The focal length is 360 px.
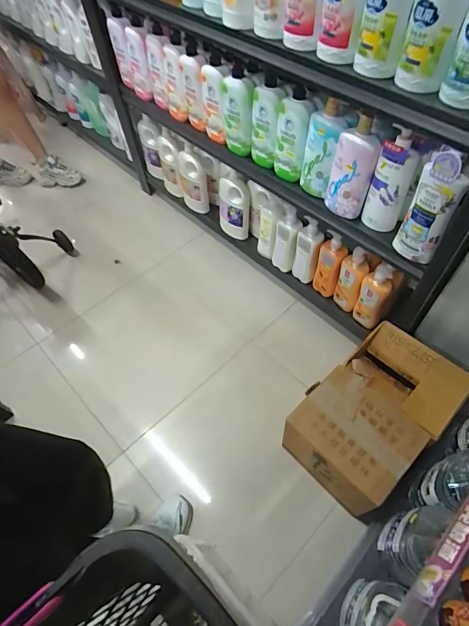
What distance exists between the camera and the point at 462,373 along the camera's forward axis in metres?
0.95

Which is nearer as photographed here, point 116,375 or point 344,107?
point 344,107

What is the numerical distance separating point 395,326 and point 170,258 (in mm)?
1000

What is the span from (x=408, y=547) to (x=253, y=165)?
110.0 cm

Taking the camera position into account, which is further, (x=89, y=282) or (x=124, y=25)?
(x=89, y=282)

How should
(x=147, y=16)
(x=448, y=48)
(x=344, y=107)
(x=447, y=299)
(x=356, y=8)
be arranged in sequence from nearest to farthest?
(x=448, y=48), (x=356, y=8), (x=344, y=107), (x=447, y=299), (x=147, y=16)

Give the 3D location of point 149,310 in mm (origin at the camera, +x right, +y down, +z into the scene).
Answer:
(-352, -2, 1532)

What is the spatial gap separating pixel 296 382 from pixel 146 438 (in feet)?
2.01

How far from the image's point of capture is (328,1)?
0.71m

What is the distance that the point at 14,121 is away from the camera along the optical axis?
164.5cm

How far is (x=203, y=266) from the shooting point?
1.59 m

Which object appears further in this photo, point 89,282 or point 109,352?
point 89,282

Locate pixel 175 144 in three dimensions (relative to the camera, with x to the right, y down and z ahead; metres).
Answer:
(-0.223, -0.644, 1.449)

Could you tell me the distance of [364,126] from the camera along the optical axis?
83.5cm

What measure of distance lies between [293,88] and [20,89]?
1.89m

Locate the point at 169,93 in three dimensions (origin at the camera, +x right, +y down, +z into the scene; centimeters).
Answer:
(-21.3, -73.4, 127.3)

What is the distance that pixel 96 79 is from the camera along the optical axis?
160.4 cm

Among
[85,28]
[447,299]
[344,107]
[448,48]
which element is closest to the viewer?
[448,48]

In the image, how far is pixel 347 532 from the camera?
0.94 meters

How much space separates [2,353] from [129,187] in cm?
97.1

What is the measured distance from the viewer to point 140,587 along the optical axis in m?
0.53

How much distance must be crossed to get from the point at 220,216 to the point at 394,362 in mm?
882

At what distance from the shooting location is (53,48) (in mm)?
1696
